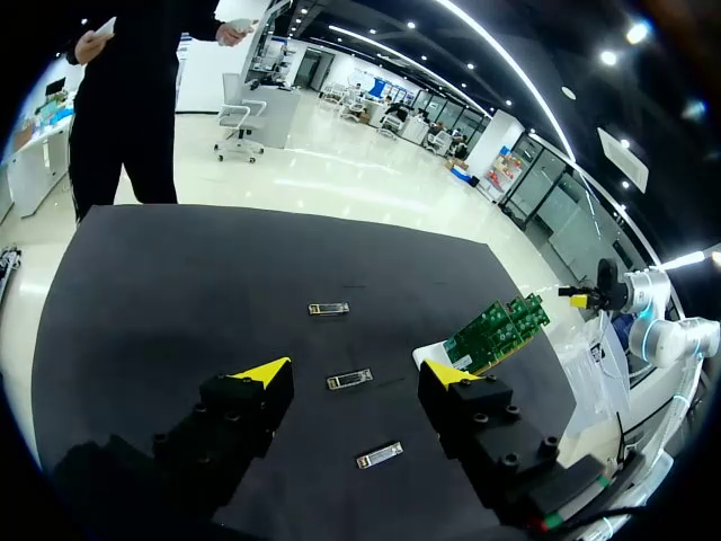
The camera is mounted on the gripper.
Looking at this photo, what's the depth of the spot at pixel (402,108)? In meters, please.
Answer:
Depth: 4.68 m.
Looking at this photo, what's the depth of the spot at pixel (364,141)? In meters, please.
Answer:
Depth: 4.02 m.
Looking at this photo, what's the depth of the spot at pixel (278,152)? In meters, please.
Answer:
Depth: 2.46 m.
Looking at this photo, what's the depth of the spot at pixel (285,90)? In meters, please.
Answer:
Depth: 1.98 m.
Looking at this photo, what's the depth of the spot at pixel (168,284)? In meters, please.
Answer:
Depth: 0.24 m.
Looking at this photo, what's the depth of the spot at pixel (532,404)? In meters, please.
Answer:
Depth: 0.37 m.
